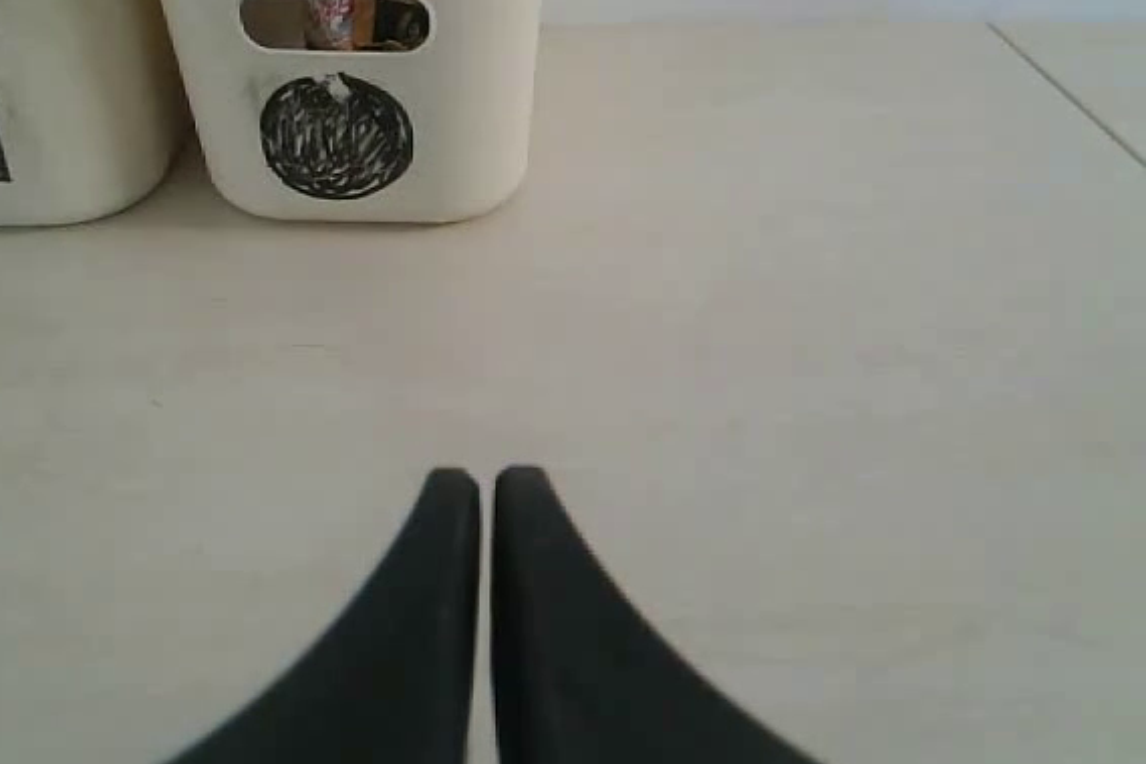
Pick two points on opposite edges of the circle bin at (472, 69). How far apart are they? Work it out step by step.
Physical size ≈ 15.6 cm
Opposite edges: (172, 26), (538, 26)
Apparent size = 538 - 172 = 366 px
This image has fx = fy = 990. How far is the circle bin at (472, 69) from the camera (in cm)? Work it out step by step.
Distance from the camera = focal length · physical size / apparent size = 990 · 15.6 / 366 = 42.2 cm
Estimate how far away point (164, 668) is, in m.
0.29
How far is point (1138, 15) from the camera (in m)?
0.68
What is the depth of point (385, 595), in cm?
8.6
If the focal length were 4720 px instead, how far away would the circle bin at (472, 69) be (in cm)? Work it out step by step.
Distance from the camera = focal length · physical size / apparent size = 4720 · 15.6 / 366 = 201.2 cm
